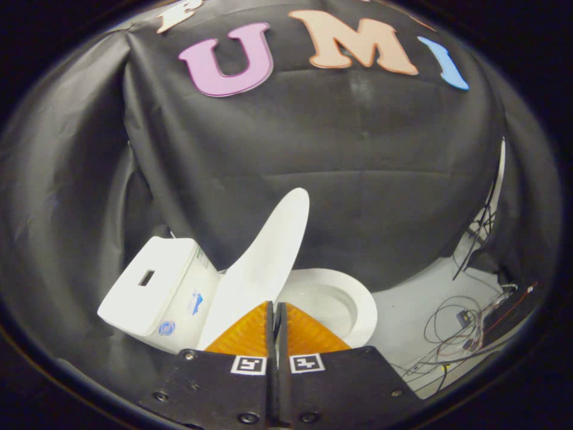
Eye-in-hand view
Q1. camera to pixel (193, 162) distance pls
A: 262.9 centimetres
B: 125.4 centimetres
C: 59.8 centimetres
A1. C

Q2. Give me the range from the camera to pixel (344, 125).
A: 49.8 centimetres
B: 93.5 centimetres
A2. A

Q3. Let me know whether pixel (436, 254) is farther from the camera than 30 centimetres.
A: No
B: Yes
A3. B

Q4. quick q: pixel (233, 211) under 46 centimetres from the cam?
A: No
B: Yes
A4. A

Q5. Distance from camera to pixel (175, 195) minus distance to pixel (382, 109): what is it?
A: 11.9 centimetres
B: 20.1 centimetres
A5. B

Q6. Tell me how far into the scene pixel (419, 231) sits, measured from the camera.
A: 452.3 centimetres
B: 66.7 centimetres
C: 126.2 centimetres
D: 238.9 centimetres
A6. B

Q7. Next, the distance between pixel (382, 109) and pixel (436, 254).
A: 120.4 centimetres
B: 52.8 centimetres
C: 35.0 centimetres
D: 79.7 centimetres
A7. D

Q8. I'd like to know the distance between pixel (419, 231) and pixel (344, 125).
A: 56.5 centimetres
B: 85.1 centimetres
C: 37.6 centimetres
A8. A

